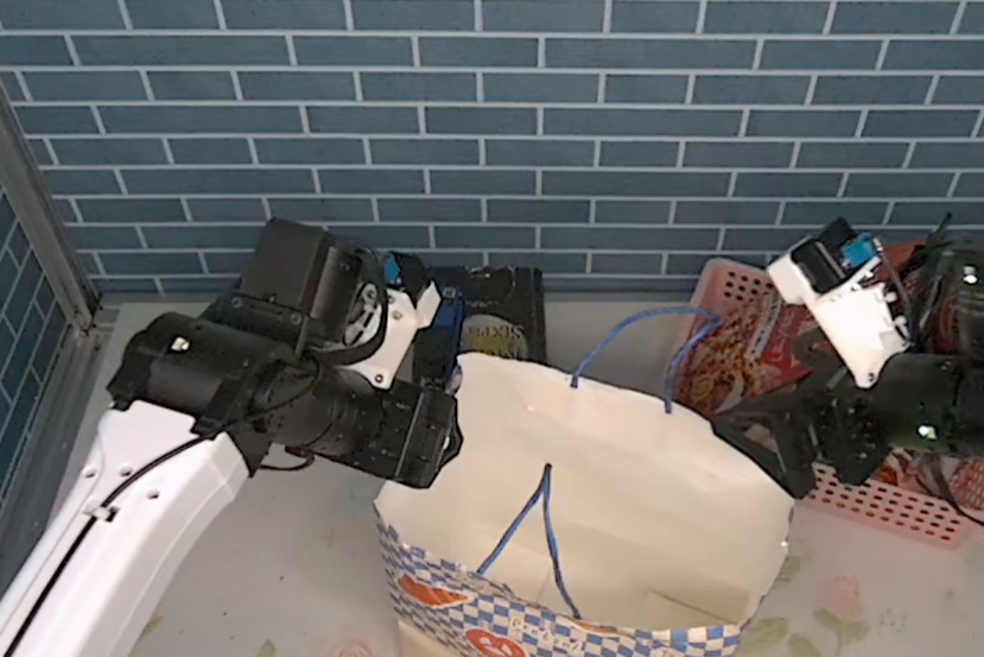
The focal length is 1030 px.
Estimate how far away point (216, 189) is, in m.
1.148
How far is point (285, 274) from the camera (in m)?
0.577
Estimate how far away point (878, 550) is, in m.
1.019
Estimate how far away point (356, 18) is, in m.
0.999
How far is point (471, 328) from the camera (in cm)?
118.5
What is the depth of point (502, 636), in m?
0.766
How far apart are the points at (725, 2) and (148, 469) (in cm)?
74.6
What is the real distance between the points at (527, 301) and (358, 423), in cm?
59.8
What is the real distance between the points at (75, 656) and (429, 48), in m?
0.744
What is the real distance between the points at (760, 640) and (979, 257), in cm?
53.1
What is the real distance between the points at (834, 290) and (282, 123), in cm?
70.4
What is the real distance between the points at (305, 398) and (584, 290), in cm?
73.8
